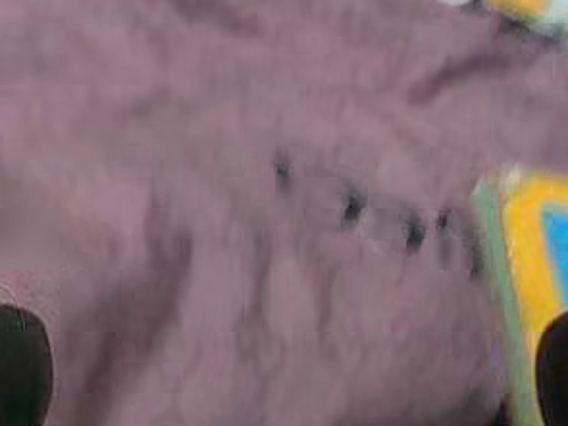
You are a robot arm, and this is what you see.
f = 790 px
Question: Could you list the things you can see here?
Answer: Mauve cloth, yellow and blue object, white and yellow item, two dark gripper tips

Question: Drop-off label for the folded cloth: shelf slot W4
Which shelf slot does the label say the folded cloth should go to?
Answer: The label says it should go to shelf slot W4.

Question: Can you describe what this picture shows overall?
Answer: A wrinkled, mauve-purple cloth fills most of the blurry view, with a short row of small dark marks near the middle. Part of a yellow and blue object with a pale green edge shows at the right, and something white and yellow peeks in at the top right corner. Dark rounded gripper tips are visible at the lower left and right edges.

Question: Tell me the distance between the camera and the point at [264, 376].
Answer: 186mm

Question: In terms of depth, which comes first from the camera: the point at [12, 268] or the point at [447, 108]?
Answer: The point at [12, 268]

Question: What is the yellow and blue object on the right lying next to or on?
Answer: It is lying on or right beside the wrinkled mauve cloth.

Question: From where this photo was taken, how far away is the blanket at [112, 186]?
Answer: 196mm

